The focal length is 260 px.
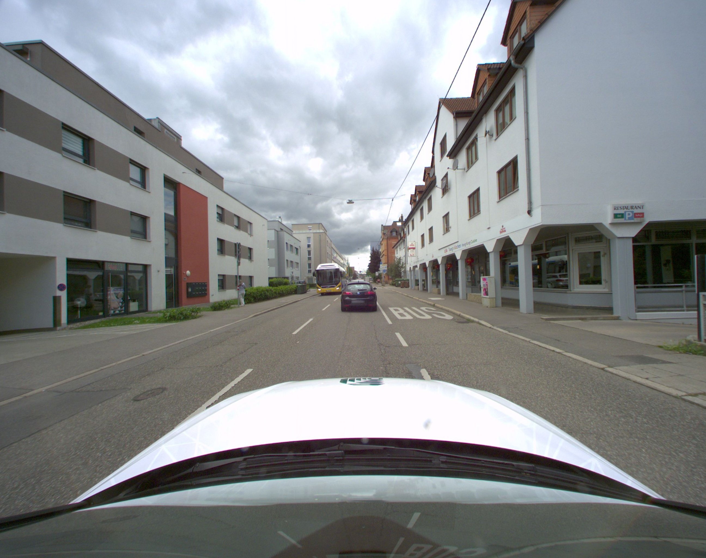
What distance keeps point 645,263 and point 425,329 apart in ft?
39.5

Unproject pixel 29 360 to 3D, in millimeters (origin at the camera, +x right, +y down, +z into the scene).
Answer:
(-6802, 1702, 5461)

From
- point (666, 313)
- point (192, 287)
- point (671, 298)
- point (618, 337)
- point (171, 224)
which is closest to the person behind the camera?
point (618, 337)

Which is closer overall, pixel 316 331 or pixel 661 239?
pixel 316 331

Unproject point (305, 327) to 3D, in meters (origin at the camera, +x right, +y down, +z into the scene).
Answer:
(-1.77, 1.64, 8.84)

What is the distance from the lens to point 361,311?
12.7 meters

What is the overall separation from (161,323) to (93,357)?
16.3ft

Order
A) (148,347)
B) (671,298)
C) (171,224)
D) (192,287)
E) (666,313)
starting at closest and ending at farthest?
(148,347) < (666,313) < (671,298) < (171,224) < (192,287)

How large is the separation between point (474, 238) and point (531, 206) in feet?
16.5

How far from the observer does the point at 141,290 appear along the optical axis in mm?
15788

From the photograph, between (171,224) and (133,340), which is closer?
(133,340)

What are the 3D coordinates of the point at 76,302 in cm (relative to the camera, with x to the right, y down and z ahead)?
(-1264, 110, 1184)

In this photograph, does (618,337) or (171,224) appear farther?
(171,224)

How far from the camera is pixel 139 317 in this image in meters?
12.0

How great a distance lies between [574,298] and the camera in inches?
426

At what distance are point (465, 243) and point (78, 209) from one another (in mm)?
20017

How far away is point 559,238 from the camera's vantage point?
39.4 feet

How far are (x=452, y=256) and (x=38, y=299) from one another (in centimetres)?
2316

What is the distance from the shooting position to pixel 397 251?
191 feet

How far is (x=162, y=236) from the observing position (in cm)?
1602

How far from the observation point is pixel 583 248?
1076 cm

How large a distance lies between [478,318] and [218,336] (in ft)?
28.6

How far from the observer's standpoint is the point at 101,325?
10759 millimetres
